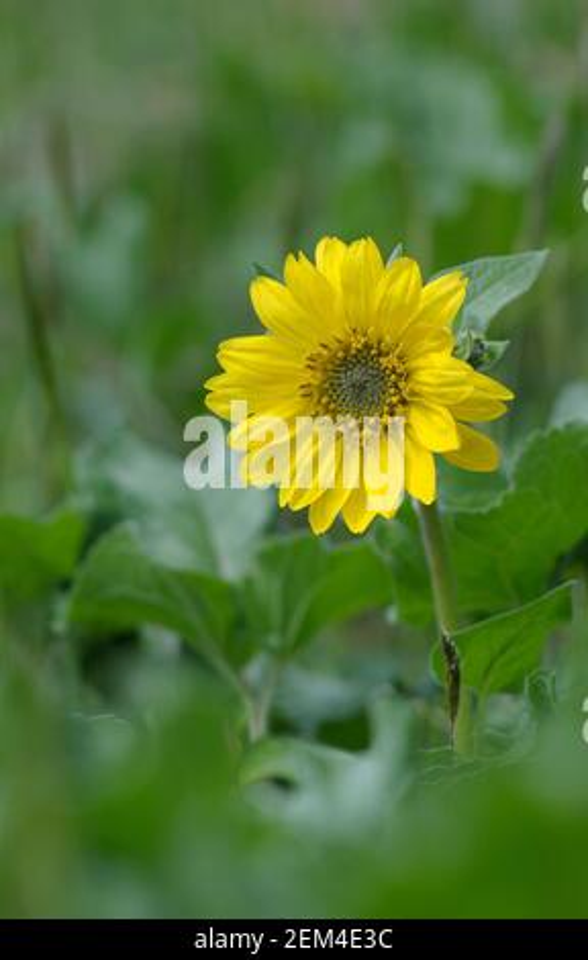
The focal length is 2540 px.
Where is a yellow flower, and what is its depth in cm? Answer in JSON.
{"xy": [358, 372], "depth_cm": 68.1}
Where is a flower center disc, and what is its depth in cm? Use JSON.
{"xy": [358, 387], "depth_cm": 68.4}
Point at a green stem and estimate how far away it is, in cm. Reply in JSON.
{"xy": [446, 619], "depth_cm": 67.8}
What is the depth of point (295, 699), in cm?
82.0
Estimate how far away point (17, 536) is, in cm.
82.4
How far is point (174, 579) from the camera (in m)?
0.796
